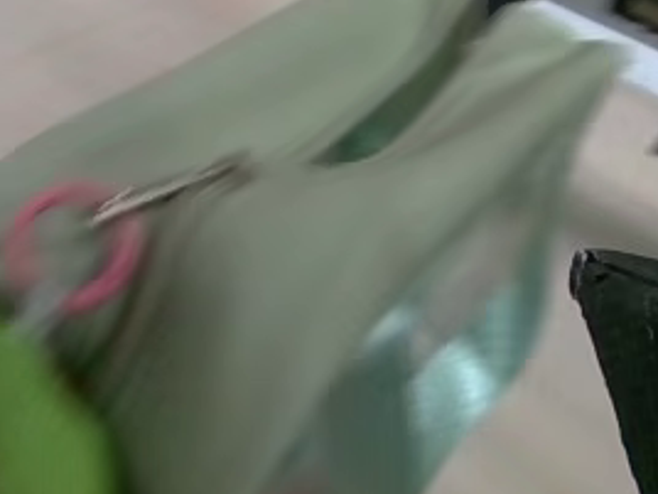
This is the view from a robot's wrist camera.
From the viewpoint of this photo, point <123, 382> is 6 inches away.
Straight-line distance, point <288, 428> to point <421, 99>: 5 inches.
The Euclidean distance from point <123, 382> to point <197, 234> measures 1 inch.
